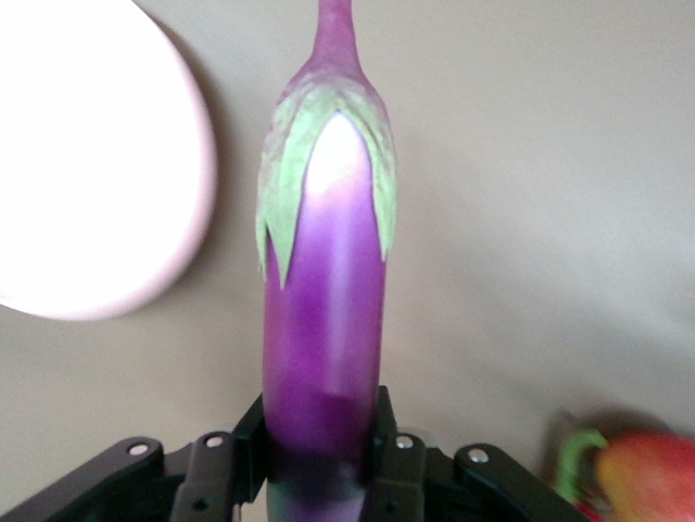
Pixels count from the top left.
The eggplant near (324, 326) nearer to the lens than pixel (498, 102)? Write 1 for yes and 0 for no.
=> 1
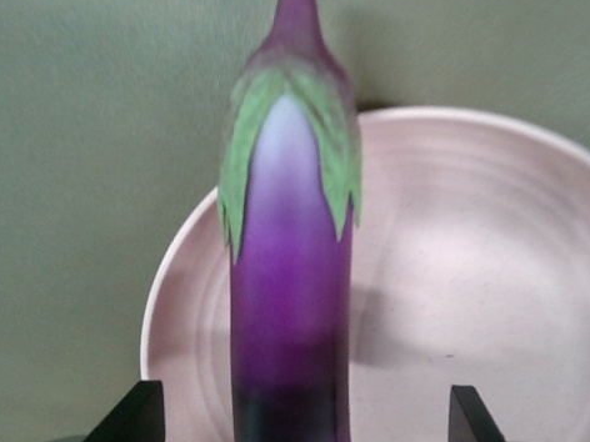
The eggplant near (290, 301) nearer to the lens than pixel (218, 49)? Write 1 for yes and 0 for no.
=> 1
